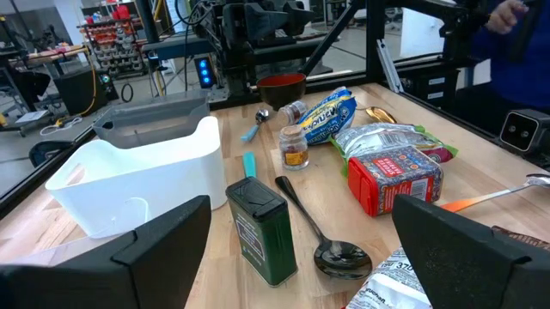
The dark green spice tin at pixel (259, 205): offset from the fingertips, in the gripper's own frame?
left by 2.5 cm, down by 5.7 cm, forward by 9.9 cm
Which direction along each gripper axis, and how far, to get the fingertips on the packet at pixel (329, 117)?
right by 7.1 cm, down by 3.5 cm, forward by 33.8 cm
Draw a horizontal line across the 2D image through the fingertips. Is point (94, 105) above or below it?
above
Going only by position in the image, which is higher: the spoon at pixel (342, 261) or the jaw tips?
the jaw tips
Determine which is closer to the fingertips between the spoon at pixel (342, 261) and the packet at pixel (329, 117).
spoon
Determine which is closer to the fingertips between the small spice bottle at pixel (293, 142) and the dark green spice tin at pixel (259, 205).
dark green spice tin
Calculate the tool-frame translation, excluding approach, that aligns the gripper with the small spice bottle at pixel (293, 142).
right by 1.2 cm, down by 6.0 cm
